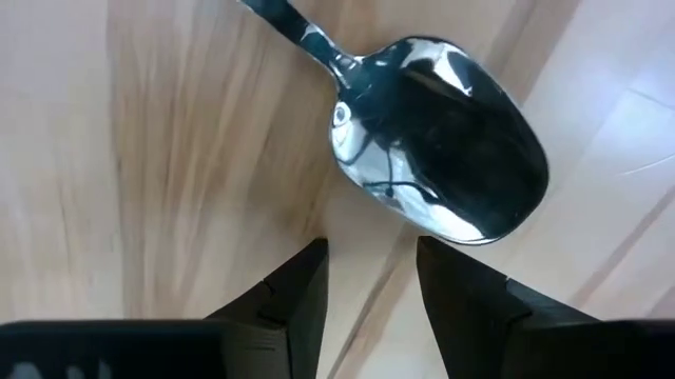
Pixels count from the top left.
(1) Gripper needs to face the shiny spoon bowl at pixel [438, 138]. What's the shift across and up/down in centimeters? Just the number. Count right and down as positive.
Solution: 1.5, -3.8
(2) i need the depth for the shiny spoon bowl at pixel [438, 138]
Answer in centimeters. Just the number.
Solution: 8.9
